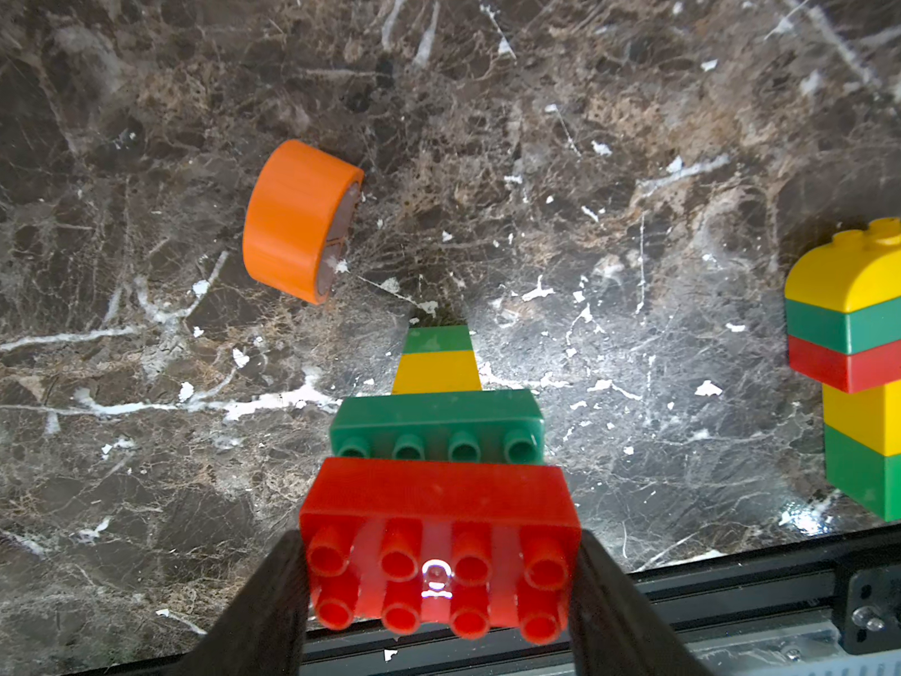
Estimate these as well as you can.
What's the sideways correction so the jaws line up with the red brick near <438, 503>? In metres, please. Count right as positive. 0.001
